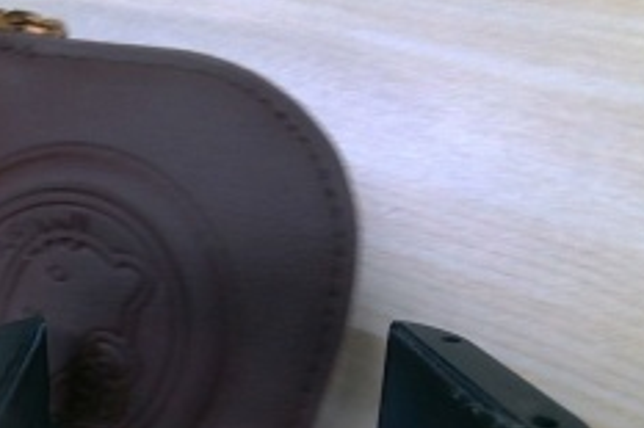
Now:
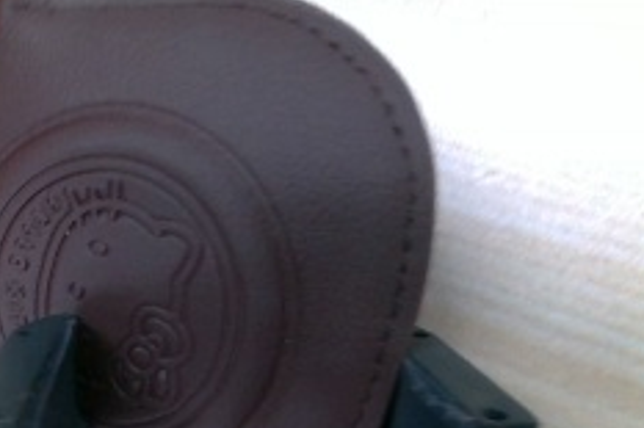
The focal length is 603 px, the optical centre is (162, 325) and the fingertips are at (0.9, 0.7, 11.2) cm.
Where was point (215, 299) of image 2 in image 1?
[163, 329]
